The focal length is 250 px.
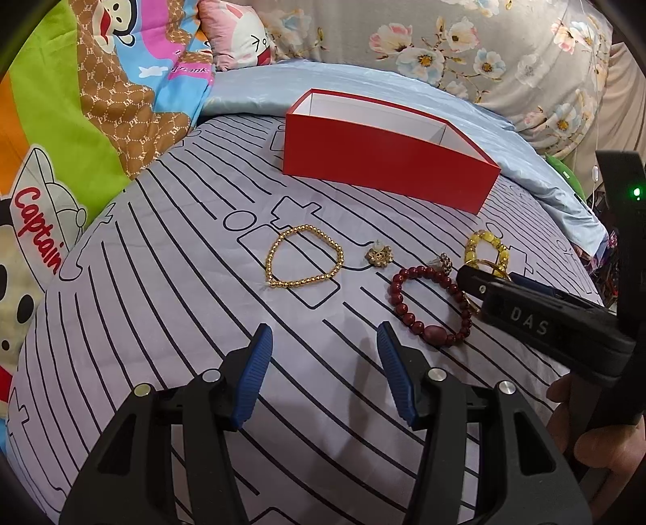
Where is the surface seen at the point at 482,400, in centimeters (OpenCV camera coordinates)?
(5.1, 4.4, 5.8)

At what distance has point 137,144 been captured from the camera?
0.271 meters

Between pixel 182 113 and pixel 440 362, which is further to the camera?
pixel 182 113

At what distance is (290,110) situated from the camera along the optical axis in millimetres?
205

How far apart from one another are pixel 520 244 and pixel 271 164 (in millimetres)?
303

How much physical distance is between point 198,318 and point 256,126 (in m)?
0.313

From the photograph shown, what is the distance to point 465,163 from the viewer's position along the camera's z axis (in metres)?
0.203

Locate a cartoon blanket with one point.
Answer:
(81, 121)

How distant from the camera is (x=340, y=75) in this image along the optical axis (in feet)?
2.299

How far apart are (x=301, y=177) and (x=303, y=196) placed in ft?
0.109

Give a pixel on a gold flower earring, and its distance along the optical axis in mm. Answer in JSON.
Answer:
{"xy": [378, 255], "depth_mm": 174}

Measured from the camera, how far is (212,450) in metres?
0.043

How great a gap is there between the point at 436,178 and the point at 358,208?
91mm

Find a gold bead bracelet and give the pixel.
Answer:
(305, 257)

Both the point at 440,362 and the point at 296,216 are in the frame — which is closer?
the point at 440,362

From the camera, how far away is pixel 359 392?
0.376ft

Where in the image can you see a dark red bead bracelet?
[436,334]

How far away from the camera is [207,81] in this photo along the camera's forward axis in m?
0.359

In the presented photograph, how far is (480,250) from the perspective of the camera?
20.4 centimetres

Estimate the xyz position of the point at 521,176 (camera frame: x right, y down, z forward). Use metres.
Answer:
(0.412, -0.179, 0.372)

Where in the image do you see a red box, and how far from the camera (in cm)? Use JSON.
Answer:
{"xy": [384, 170], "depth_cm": 22.4}

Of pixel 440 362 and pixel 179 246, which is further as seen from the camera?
pixel 179 246
